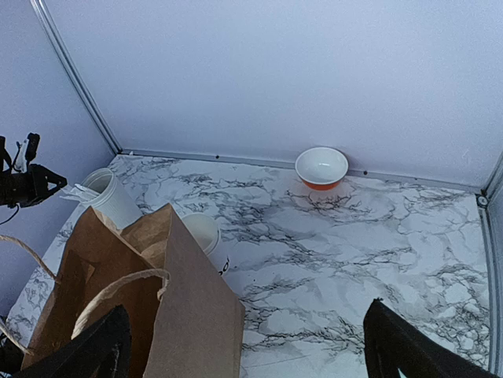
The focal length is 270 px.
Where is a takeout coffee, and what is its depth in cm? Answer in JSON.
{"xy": [206, 236], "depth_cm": 44.4}
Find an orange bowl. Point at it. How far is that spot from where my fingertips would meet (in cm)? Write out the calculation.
Where the fingertips would meet: pixel (247, 324), depth ≈ 9.4 cm
Orange bowl: pixel (321, 167), depth ≈ 61.5 cm
Ahead = object depth - fingertip depth = 61.5 - 9.4 = 52.1 cm
Right of the fingertips ≈ 17.9 cm
Down from the fingertips ≈ -9.7 cm
Distance = sqrt(ahead^2 + right^2 + down^2) = sqrt(52.1^2 + 17.9^2 + (-9.7)^2) = 55.9 cm
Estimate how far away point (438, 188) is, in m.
0.524
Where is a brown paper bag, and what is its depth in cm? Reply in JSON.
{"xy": [192, 319], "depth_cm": 23.1}
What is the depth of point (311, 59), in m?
0.477
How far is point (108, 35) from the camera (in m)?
0.581
